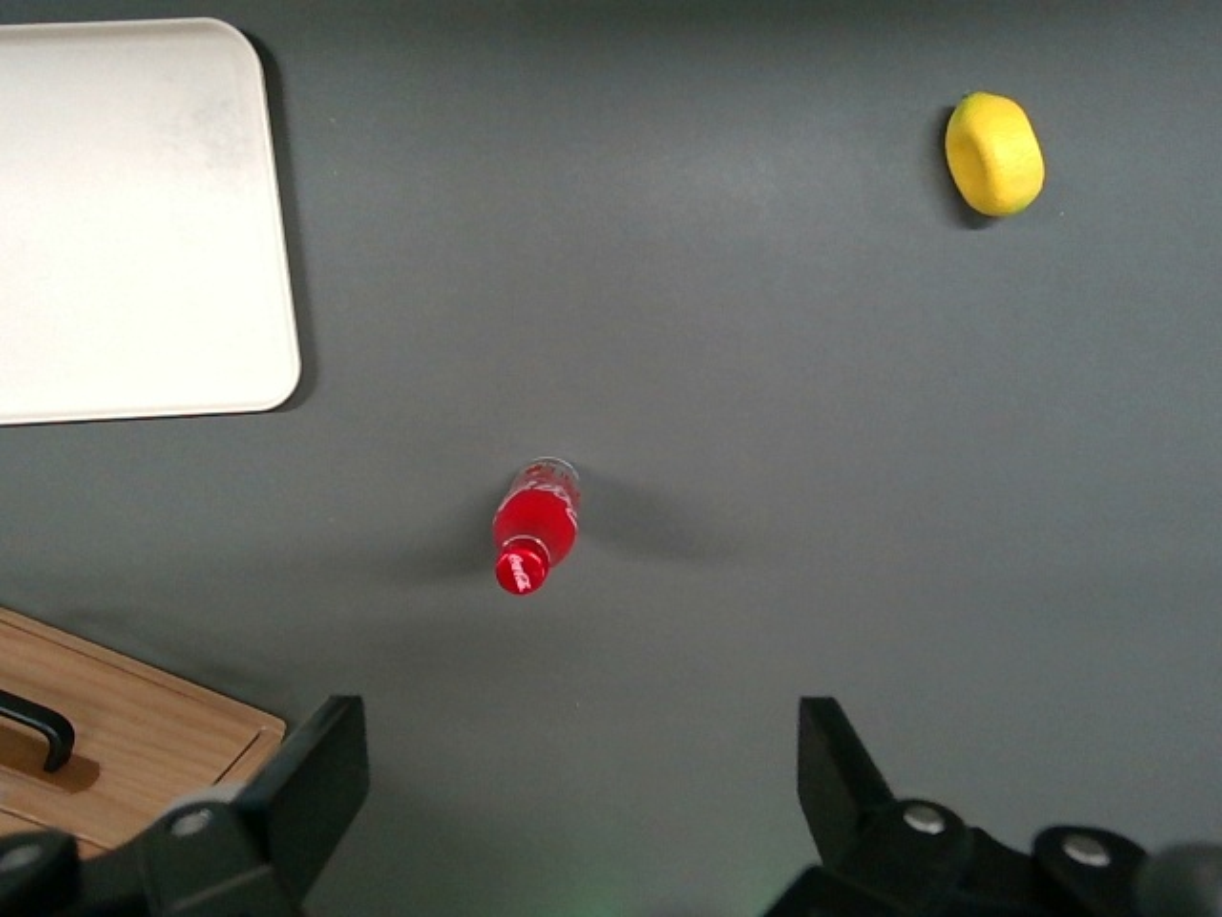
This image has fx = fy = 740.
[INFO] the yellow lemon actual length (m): 0.087
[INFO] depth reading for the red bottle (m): 0.419
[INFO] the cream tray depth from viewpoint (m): 0.531
